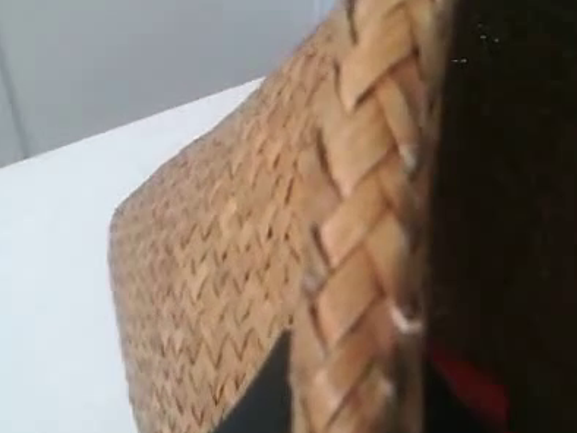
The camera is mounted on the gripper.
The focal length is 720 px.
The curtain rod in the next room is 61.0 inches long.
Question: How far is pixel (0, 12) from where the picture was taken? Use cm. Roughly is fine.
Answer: 60

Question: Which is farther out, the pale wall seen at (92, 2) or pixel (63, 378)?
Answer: pale wall seen at (92, 2)

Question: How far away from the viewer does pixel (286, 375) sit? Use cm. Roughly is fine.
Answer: 10

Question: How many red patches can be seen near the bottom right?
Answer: There is one red patch.

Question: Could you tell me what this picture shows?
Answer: It is a close-up of a tan woven basket with a dark interior, standing on a white surface in front of a grey background.

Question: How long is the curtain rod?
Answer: 61.0 inches

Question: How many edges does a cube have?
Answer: Twelve edges

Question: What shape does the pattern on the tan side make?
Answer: It makes a zigzag shape.

